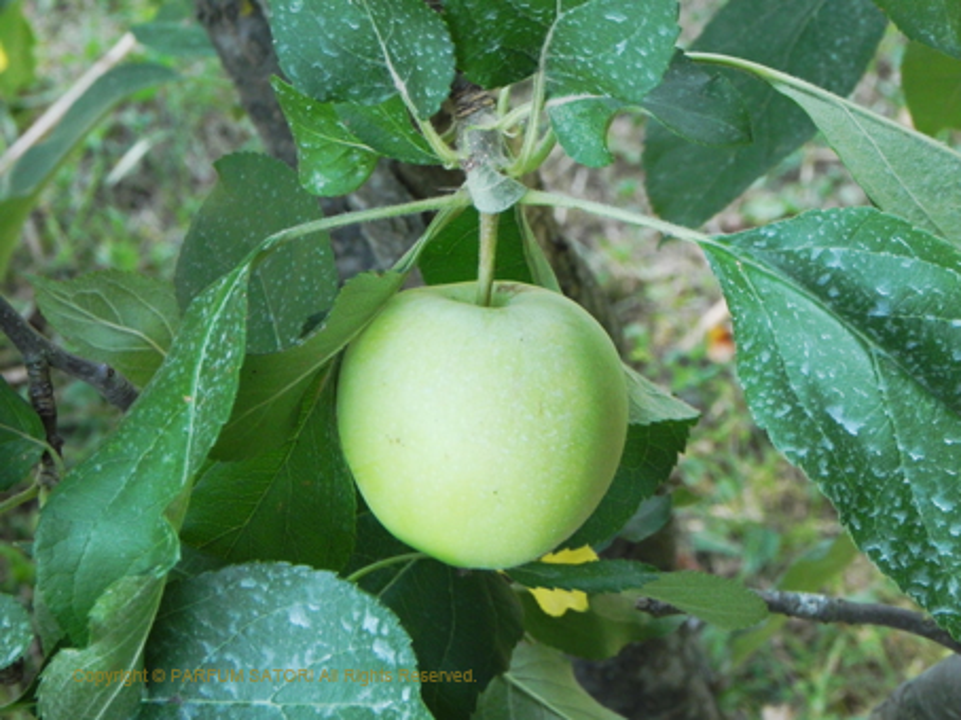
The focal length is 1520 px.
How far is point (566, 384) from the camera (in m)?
0.35
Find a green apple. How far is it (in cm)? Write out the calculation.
Position in the image: (483, 420)
Opposite edges: (339, 392), (623, 447)
Size in the image = sqrt((623 - 339)^2 + (447 - 392)^2) = 289 px
Physical size ≈ 6.7 cm
Distance = focal length * physical size / size in the image = 1520 * 6.7 / 289 = 35.2 cm
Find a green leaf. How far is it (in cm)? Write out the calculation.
Position in the image: (144, 466)
Opposite edges: (56, 615), (246, 272)
Size in the image = sqrt((246 - 56)^2 + (615 - 272)^2) = 392 px
Physical size ≈ 9.0 cm
Distance = focal length * physical size / size in the image = 1520 * 9.0 / 392 = 34.9 cm
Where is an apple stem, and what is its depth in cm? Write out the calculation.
Position in the image: (487, 257)
Opposite edges: (483, 306), (490, 214)
Size in the image = sqrt((490 - 483)^2 + (306 - 214)^2) = 92 px
Physical size ≈ 2.2 cm
Distance = focal length * physical size / size in the image = 1520 * 2.2 / 92 = 36.3 cm
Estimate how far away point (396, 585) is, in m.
0.44
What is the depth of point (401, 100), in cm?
37.1
